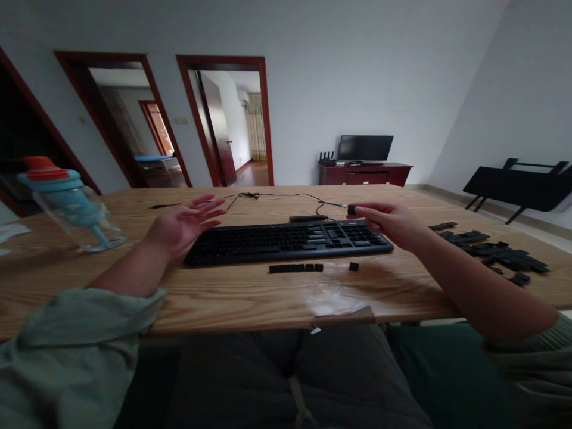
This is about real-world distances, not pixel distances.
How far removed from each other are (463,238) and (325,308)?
40.2cm

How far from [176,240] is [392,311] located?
0.360 m

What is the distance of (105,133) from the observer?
225.4 centimetres

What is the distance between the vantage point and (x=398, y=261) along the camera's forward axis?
0.353 m

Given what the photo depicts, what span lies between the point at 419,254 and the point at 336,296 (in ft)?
0.494

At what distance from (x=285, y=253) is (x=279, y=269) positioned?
48 millimetres

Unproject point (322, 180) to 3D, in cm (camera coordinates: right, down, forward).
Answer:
(52.1, -63.4, 258.5)

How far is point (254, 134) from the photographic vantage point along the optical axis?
5.579m

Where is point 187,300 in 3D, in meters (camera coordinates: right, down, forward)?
(-0.148, 0.171, 0.287)

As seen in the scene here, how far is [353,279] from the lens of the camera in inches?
12.42

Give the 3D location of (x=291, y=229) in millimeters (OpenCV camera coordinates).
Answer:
(15, 47, 447)

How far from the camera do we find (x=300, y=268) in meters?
0.337

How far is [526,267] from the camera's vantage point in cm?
32.3

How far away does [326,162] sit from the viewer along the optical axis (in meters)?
2.417

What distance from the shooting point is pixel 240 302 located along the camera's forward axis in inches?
11.12

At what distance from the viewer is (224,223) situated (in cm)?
52.3

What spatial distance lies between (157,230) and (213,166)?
2682 millimetres

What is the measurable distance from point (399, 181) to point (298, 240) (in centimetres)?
256.5
